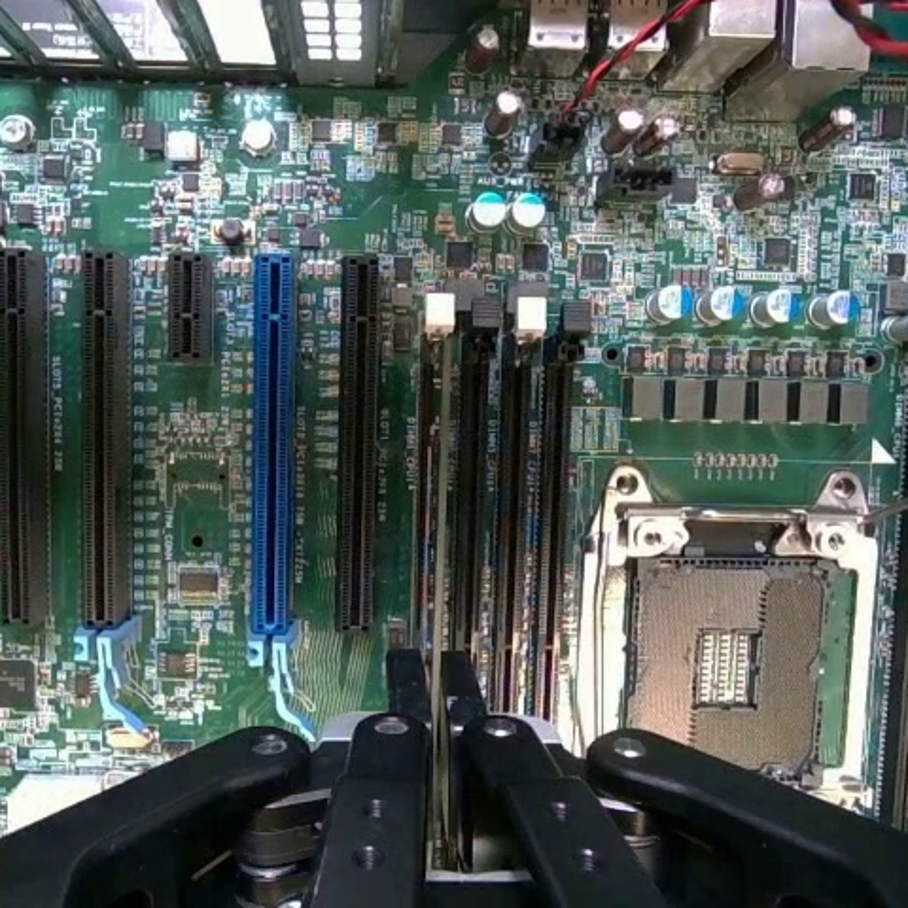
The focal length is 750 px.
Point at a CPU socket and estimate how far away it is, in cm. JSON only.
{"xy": [723, 653], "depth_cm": 19.0}
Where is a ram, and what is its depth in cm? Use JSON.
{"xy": [443, 549], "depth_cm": 18.4}
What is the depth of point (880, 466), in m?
0.189
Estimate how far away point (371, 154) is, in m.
0.182
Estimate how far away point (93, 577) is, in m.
0.179
